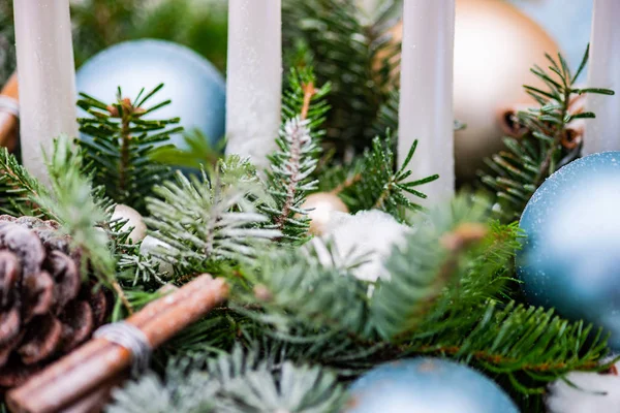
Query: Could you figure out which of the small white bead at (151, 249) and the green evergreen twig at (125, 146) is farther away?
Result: The green evergreen twig.
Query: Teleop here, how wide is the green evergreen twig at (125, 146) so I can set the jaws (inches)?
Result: About 1.6 inches.
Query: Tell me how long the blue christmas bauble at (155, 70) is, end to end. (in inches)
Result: About 2.4 inches.
